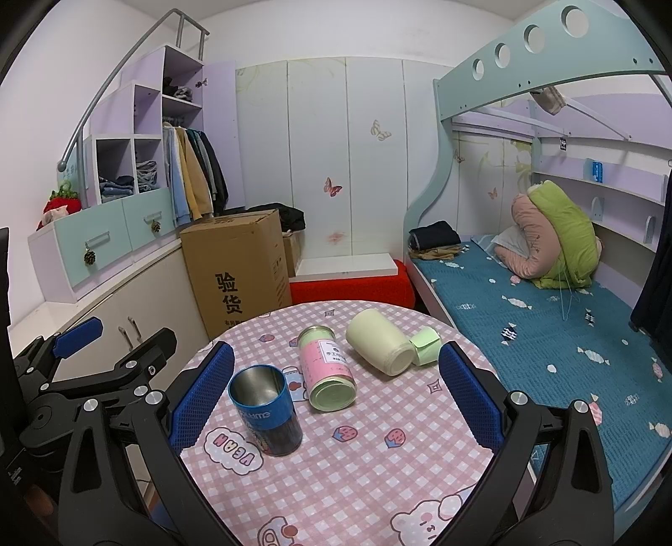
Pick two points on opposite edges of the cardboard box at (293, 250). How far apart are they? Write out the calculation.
Physical size ≈ 28.6 cm
Opposite edges: (293, 232), (293, 276)
Apparent size = 276 - 232 = 44 px
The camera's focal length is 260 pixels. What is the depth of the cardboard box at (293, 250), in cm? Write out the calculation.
Distance = focal length * physical size / apparent size = 260 * 28.6 / 44 = 169.0 cm
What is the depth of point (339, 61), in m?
1.35
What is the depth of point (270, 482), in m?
0.23
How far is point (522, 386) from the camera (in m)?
0.59
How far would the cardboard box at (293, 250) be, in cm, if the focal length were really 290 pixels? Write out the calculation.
Distance = focal length * physical size / apparent size = 290 * 28.6 / 44 = 188.5 cm
